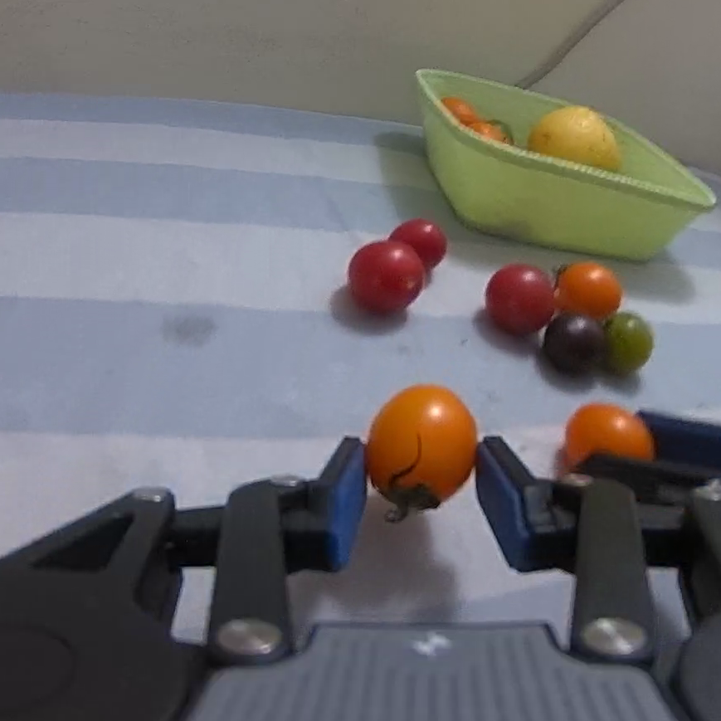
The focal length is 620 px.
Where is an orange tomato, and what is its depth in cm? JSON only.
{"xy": [423, 433], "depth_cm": 14.8}
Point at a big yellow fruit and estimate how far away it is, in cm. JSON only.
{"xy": [575, 133], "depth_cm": 40.3}
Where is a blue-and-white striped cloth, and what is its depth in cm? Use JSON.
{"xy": [22, 309], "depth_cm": 19.4}
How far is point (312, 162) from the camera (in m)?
0.362
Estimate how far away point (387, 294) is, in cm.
24.6
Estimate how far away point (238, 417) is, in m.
0.192
